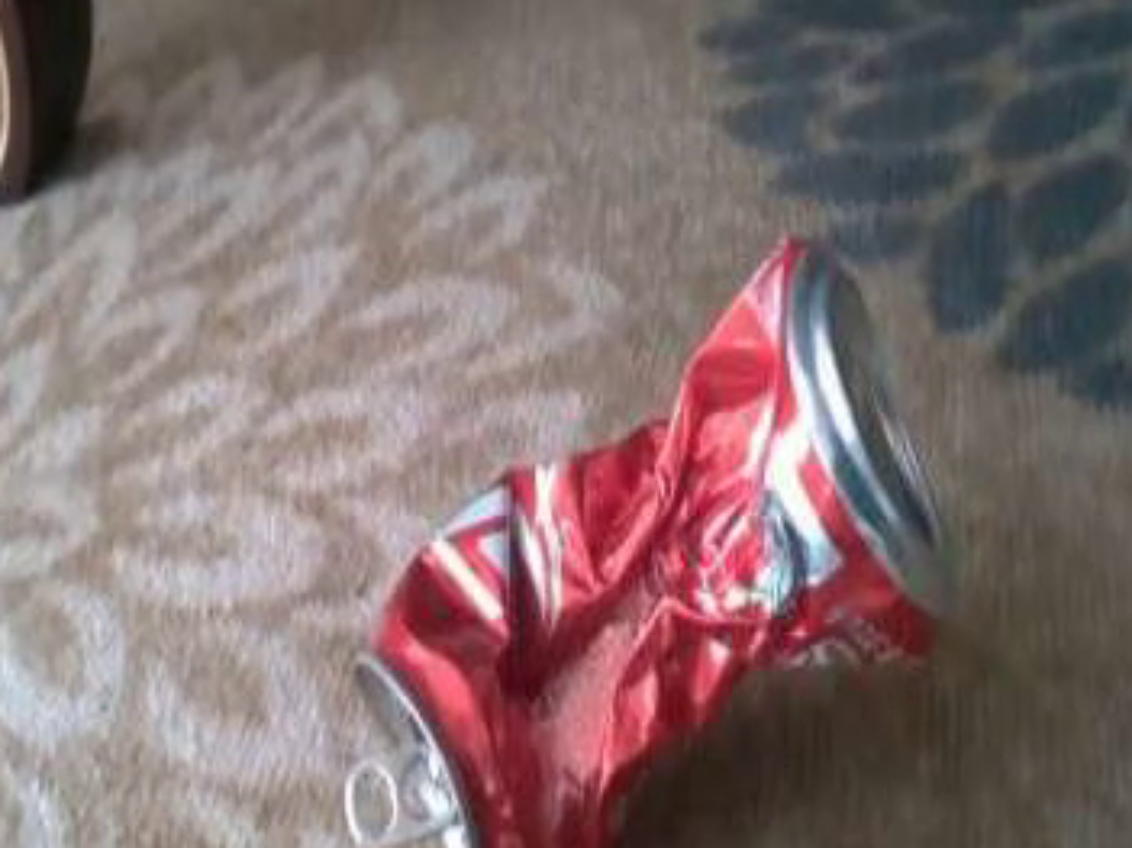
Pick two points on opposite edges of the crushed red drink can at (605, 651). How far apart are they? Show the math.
Real size ~ 13.4 cm
Endpoints: (371, 847), (891, 414)
Apparent size = sqrt((891 - 371)**2 + (847 - 414)**2) = 677 px
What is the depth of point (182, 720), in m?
0.270
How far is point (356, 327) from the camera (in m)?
0.346
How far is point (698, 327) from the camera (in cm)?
31.8
